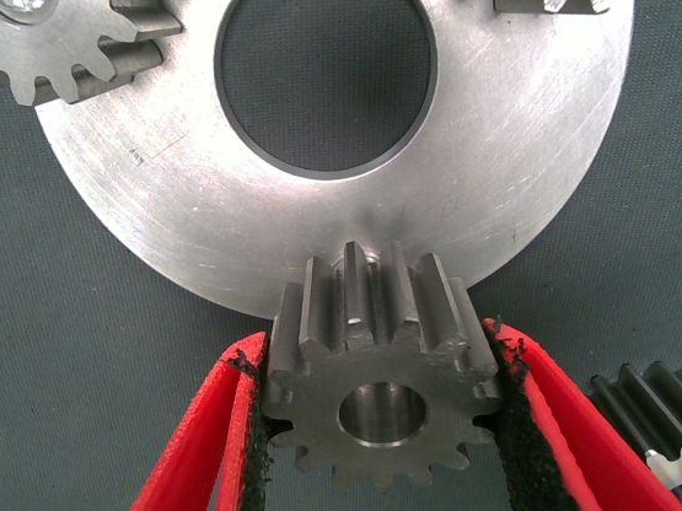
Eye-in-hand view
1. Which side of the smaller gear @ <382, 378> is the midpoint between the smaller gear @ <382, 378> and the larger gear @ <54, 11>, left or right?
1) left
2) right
1) left
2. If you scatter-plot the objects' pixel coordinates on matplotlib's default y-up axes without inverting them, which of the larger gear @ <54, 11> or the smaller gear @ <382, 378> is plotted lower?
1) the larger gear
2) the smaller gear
1) the larger gear
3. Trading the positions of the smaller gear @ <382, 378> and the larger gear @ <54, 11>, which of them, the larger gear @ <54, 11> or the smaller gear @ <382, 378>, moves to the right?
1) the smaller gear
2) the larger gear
2) the larger gear
